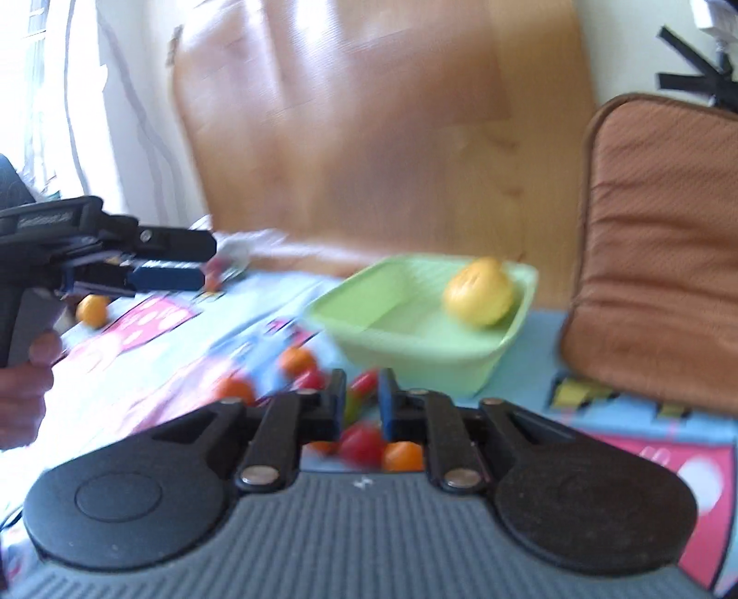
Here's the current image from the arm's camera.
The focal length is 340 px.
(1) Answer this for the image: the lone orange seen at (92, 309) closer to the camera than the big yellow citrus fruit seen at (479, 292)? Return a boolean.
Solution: false
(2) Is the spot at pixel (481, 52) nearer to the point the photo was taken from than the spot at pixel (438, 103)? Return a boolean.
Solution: true
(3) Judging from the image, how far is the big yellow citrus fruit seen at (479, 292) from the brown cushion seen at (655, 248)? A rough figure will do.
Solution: 20cm
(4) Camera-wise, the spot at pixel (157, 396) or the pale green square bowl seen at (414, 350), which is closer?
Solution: the pale green square bowl seen at (414, 350)
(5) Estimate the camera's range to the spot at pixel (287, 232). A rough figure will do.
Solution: 60cm
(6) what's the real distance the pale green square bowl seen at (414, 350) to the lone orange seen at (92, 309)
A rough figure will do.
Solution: 56cm
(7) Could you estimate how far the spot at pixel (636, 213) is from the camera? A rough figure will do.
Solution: 25cm
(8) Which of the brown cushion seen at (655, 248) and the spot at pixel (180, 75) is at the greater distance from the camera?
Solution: the spot at pixel (180, 75)
